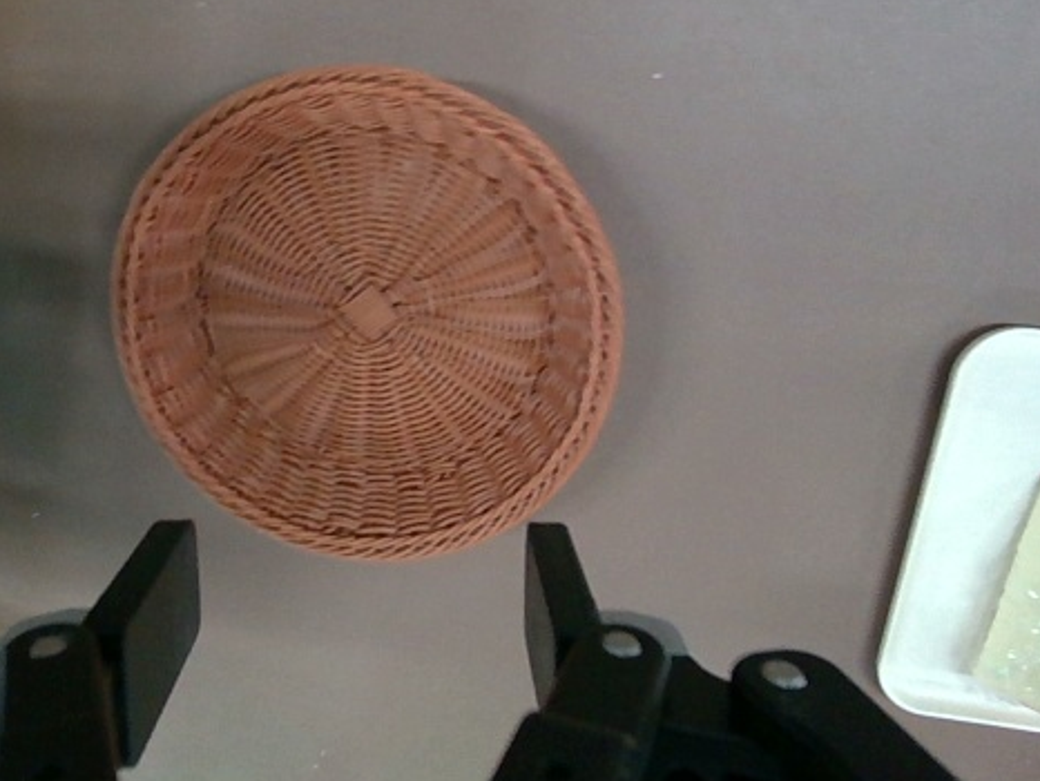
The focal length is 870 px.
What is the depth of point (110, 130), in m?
0.535
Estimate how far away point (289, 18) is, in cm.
50.2
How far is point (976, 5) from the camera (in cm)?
45.4
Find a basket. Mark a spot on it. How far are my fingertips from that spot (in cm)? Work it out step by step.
Where the fingertips would meet: pixel (365, 556), depth ≈ 16.3 cm
Basket: pixel (367, 284), depth ≈ 52.0 cm
Ahead = object depth - fingertip depth = 52.0 - 16.3 = 35.7 cm
Right of the fingertips ≈ -2.6 cm
Down from the fingertips ≈ -4.9 cm
Total distance = √(ahead² + right² + down²) = √(35.7² + (-2.6)² + (-4.9)²) = 36.1 cm
